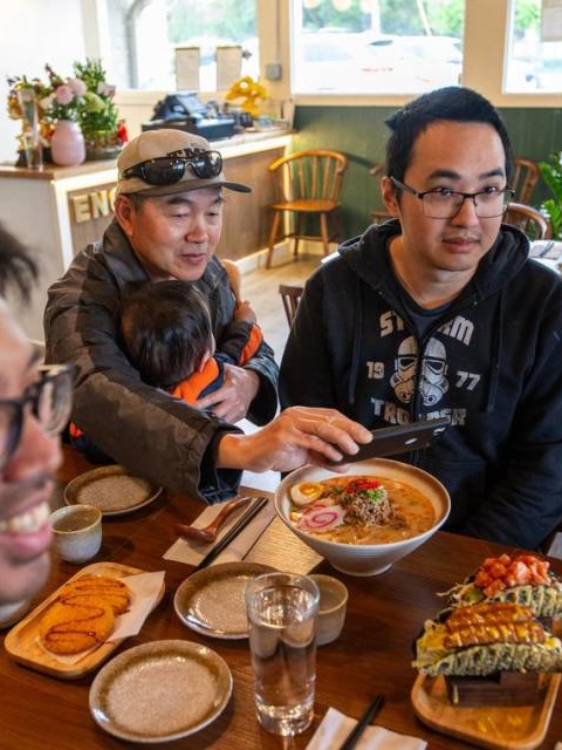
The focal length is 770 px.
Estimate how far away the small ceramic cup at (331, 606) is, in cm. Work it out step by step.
Opposite edges: (318, 573), (325, 645)
True span ≈ 10.1 cm
Apparent span = √((325 - 318)² + (645 - 573)²) = 72 px
Distance = focal length · true span / apparent span = 770 · 10.1 / 72 = 108.0 cm
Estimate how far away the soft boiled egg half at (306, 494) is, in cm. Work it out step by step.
Opposite edges: (291, 502), (322, 484)
True span ≈ 6.3 cm
Apparent span = √((322 - 291)² + (502 - 484)²) = 36 px
Distance = focal length · true span / apparent span = 770 · 6.3 / 36 = 134.8 cm
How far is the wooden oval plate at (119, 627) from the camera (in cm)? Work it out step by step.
Opposite edges: (41, 672), (161, 571)
True span ≈ 21.6 cm
Apparent span = √((161 - 41)² + (672 - 571)²) = 157 px
Distance = focal length · true span / apparent span = 770 · 21.6 / 157 = 105.9 cm
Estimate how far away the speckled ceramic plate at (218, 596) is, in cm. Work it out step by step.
Opposite edges: (174, 611), (276, 570)
True span ≈ 16.7 cm
Apparent span = √((276 - 174)² + (611 - 570)²) = 110 px
Distance = focal length · true span / apparent span = 770 · 16.7 / 110 = 116.9 cm
